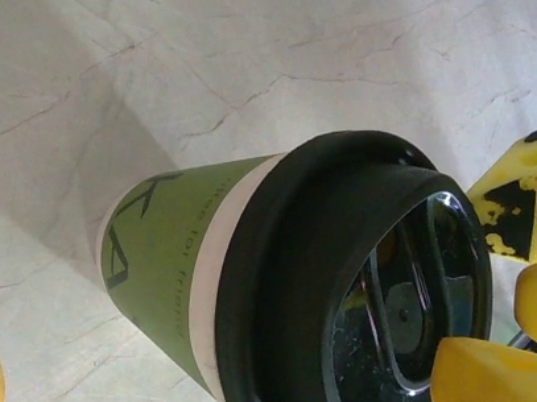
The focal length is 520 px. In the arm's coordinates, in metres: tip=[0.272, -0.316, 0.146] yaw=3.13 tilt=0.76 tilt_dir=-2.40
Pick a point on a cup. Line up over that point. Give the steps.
Cup: at (173, 251)
Spot straight below the gripper: (25, 276)
Offset right in the image ≈ 0.017 m
Offset up in the image ≈ 0.016 m
Image right, in the arm's axes = (cos(yaw), sin(yaw)) = (cos(3.13), sin(3.13)) = (-1.000, 0.012)
Image up, in the arm's axes = (-sin(yaw), cos(yaw)) = (-0.012, -1.000)
Move = offset right × image right + offset up × image up = 0.017 × (-1.000, 0.012) + 0.016 × (-0.012, -1.000) = (-0.017, -0.016) m
Target = tip + move = (0.272, -0.316) + (-0.017, -0.016) = (0.255, -0.332) m
Distance to move = √((-0.017)² + (-0.016)²) = 0.023 m
Lined up before the move (within 0.02 m)? 0.023 ≥ 0.02, so no
